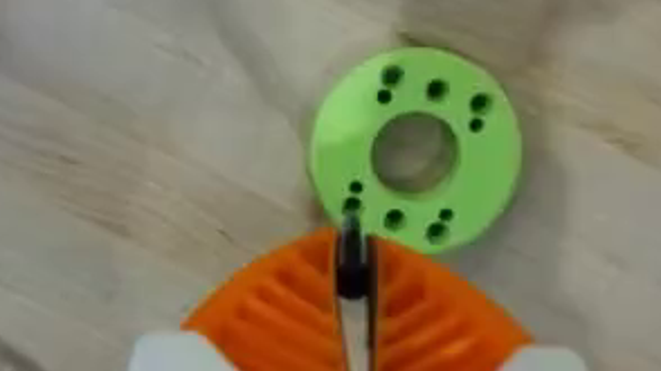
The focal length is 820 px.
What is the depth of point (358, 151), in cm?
34.1
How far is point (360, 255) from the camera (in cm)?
19.0
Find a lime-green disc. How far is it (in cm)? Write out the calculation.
Position in the image: (414, 79)
Edge pixels: (321, 111), (516, 180)
Apparent size = sqrt((516 - 321)^2 + (180 - 111)^2) = 207 px
Physical size: about 8.6 cm
Distance = focal length * physical size / apparent size = 820 * 8.6 / 207 = 34.1 cm
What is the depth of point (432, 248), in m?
0.35
